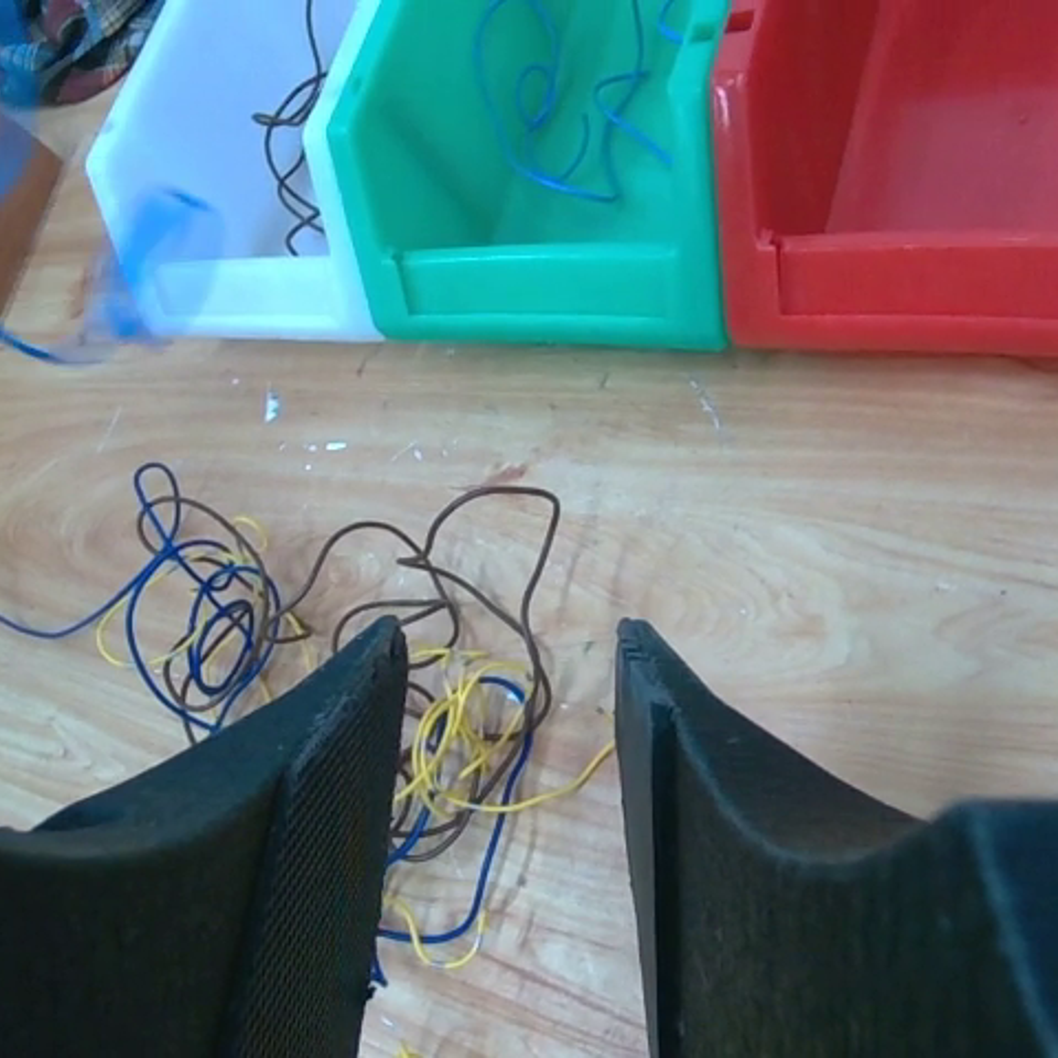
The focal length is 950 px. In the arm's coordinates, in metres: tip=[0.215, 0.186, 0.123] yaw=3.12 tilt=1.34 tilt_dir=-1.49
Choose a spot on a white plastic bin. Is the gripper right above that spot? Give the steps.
White plastic bin: at (225, 60)
Where the gripper would land: (722, 776)
Gap right in the picture: about -0.161 m
Gap up in the picture: about 0.283 m
Picture right, in the arm's axes = (cos(yaw), sin(yaw)) = (cos(3.12), sin(3.12)) = (-1.000, 0.022)
Picture up, in the arm's axes = (-sin(yaw), cos(yaw)) = (-0.022, -1.000)
Move = gap right * picture right + gap up * picture up = -0.161 * (-1.000, 0.022) + 0.283 * (-0.022, -1.000) = (0.155, -0.287) m
New position = tip + move = (0.215, 0.186) + (0.155, -0.287) = (0.370, -0.101) m
Length of the move = sqrt(0.155^2 + (-0.287)^2) = 0.326 m
Lined up (within 0.02 m)? 0.326 >= 0.02, so no
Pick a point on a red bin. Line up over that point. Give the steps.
Red bin: at (1017, 170)
Where the gripper would land: (722, 776)
Gap right in the picture: about 0.101 m
Gap up in the picture: about 0.156 m
Picture right, in the arm's axes = (cos(yaw), sin(yaw)) = (cos(3.12), sin(3.12)) = (-1.000, 0.022)
Picture up, in the arm's axes = (-sin(yaw), cos(yaw)) = (-0.022, -1.000)
Move = gap right * picture right + gap up * picture up = 0.101 * (-1.000, 0.022) + 0.156 * (-0.022, -1.000) = (-0.104, -0.154) m
New position = tip + move = (0.215, 0.186) + (-0.104, -0.154) = (0.111, 0.032) m
Length of the move = sqrt((-0.104)^2 + (-0.154)^2) = 0.186 m
Lined up to begin with (within 0.02 m)? 0.186 >= 0.02, so no
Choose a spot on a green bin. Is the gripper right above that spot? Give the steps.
Green bin: at (503, 258)
Where the gripper would land: (722, 776)
Gap right in the picture: about -0.039 m
Gap up in the picture: about 0.144 m
Picture right, in the arm's axes = (cos(yaw), sin(yaw)) = (cos(3.12), sin(3.12)) = (-1.000, 0.022)
Picture up, in the arm's axes = (-sin(yaw), cos(yaw)) = (-0.022, -1.000)
Move = gap right * picture right + gap up * picture up = -0.039 * (-1.000, 0.022) + 0.144 * (-0.022, -1.000) = (0.036, -0.145) m
New position = tip + move = (0.215, 0.186) + (0.036, -0.145) = (0.251, 0.041) m
Length of the move = sqrt(0.036^2 + (-0.145)^2) = 0.149 m
Lined up (within 0.02 m)? 0.149 >= 0.02, so no
